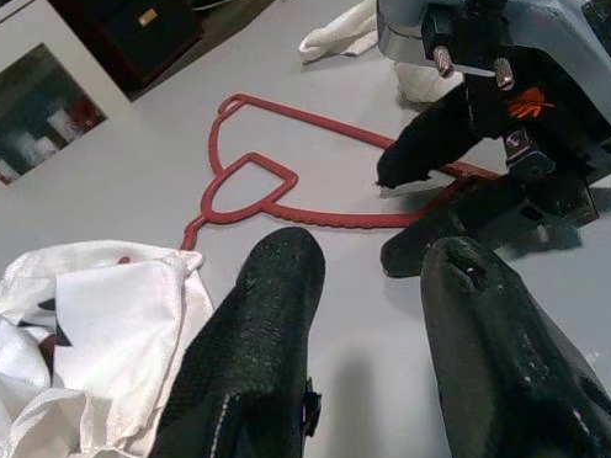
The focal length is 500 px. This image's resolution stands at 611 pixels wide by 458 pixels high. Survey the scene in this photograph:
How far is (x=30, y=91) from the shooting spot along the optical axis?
1.035m

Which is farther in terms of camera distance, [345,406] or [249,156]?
[249,156]

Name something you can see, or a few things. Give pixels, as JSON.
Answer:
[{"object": "hanger", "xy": [295, 212]}]

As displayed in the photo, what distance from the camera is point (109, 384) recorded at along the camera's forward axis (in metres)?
0.252

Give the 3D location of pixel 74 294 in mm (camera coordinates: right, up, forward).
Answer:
(-139, -40, 305)

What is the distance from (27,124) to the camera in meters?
1.057

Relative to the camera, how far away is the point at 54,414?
0.224 meters

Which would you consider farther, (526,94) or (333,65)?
(333,65)

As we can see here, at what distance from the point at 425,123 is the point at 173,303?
173 millimetres

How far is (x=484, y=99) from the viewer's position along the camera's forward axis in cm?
16.5

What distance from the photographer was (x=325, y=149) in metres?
0.337

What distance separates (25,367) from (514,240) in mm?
256

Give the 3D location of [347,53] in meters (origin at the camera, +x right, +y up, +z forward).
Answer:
(0.038, 0.157, 0.443)

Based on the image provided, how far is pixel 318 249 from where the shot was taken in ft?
0.323

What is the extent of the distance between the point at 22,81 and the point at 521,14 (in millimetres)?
1116

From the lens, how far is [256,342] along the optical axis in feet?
0.214

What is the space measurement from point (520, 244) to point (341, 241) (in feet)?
0.296

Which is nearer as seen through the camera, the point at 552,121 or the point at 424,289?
the point at 424,289
